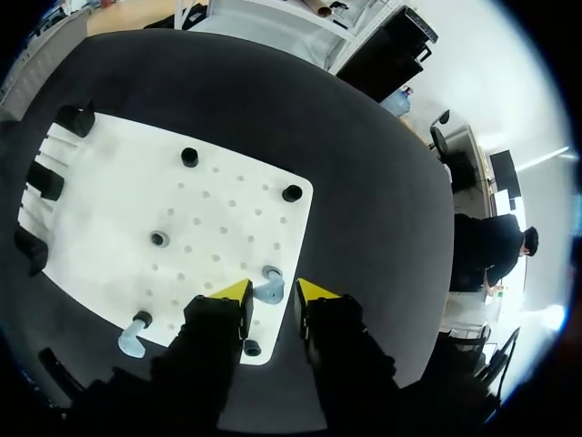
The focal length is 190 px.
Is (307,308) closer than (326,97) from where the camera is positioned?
Yes

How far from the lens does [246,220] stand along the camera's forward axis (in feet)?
0.45

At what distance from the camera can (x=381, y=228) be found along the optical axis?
7.55 inches

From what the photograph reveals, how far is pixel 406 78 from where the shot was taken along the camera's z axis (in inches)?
33.09

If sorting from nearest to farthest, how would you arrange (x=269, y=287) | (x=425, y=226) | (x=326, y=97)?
(x=269, y=287) → (x=326, y=97) → (x=425, y=226)

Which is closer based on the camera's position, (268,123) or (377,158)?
(268,123)

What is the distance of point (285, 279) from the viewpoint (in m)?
0.14

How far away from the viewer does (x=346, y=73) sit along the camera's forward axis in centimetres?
105.6

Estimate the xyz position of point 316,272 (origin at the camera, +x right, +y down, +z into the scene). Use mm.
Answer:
(30, 51, 154)

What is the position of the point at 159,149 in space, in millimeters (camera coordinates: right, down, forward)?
(-92, -48, 121)

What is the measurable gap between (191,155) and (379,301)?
0.23 metres

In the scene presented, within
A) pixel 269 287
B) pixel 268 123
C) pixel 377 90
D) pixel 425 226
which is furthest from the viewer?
pixel 377 90

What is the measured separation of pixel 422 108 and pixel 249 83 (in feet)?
6.76

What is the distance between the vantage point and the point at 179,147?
12.7 cm

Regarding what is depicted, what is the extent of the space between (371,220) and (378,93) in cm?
142.2

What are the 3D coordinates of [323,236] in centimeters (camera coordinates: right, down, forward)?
(3.8, 2.1, 16.3)

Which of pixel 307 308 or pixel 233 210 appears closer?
pixel 307 308

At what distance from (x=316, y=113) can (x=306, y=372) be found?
0.27 metres

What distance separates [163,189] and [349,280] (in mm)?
176

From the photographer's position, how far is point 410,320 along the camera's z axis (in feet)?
0.64

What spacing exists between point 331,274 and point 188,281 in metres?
0.12

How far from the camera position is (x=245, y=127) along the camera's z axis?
15.5cm

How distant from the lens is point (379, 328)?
17.1 centimetres
